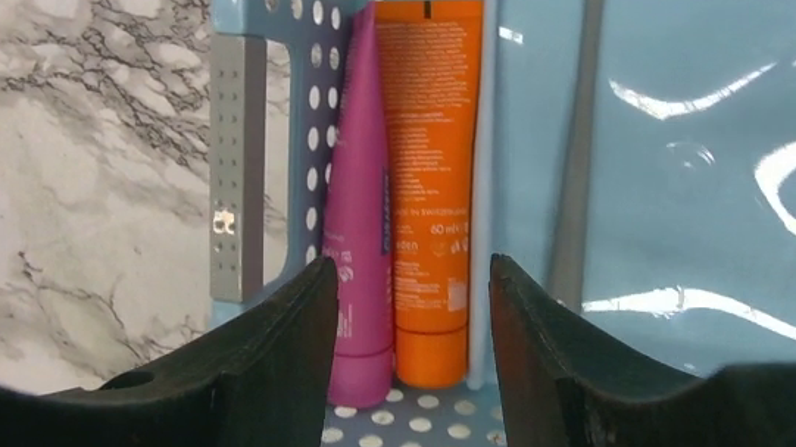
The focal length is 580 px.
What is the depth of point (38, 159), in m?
0.275
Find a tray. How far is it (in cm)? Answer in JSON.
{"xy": [299, 58], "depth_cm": 19.0}
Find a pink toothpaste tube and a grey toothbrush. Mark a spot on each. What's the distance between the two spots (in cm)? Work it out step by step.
Pink toothpaste tube: pixel (355, 219), depth ≈ 20.9 cm
Grey toothbrush: pixel (586, 102), depth ≈ 22.2 cm
Gap across the image ≈ 9.8 cm
Depth gap = 22.2 − 20.9 = 1.3 cm
Distance = √(gap across the image² + depth gap²) = √(9.8² + 1.3²) = 9.9 cm
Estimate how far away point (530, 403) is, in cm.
8.2
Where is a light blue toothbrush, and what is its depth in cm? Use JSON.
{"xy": [487, 131], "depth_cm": 22.2}
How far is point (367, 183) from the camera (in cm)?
21.0
